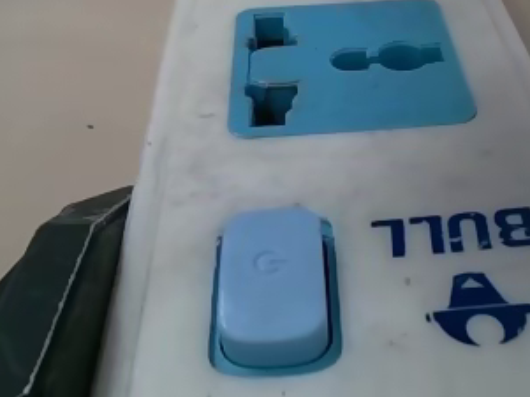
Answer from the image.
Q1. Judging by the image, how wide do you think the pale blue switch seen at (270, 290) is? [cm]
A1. 1.1 cm

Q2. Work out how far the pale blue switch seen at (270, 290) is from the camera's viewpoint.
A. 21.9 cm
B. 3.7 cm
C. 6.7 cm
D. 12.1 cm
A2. C

